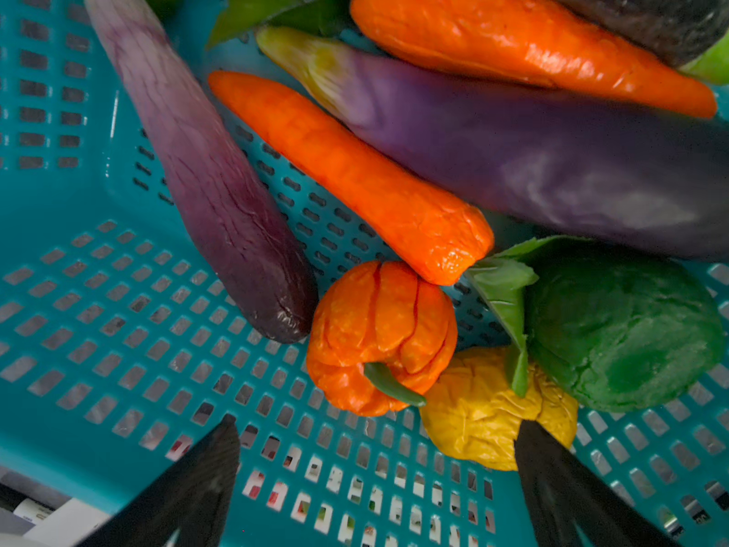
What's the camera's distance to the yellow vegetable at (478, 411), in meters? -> The yellow vegetable at (478, 411) sits about 0.141 meters away.
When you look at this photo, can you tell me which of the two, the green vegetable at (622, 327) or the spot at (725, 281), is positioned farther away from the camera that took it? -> The more distant is the spot at (725, 281).
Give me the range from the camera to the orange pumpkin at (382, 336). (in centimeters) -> The orange pumpkin at (382, 336) sits about 12.3 centimeters away.
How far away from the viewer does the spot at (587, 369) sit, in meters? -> Depth: 0.114 meters.
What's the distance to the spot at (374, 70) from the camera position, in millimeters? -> 108 millimeters.
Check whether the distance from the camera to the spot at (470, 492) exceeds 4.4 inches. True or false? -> True
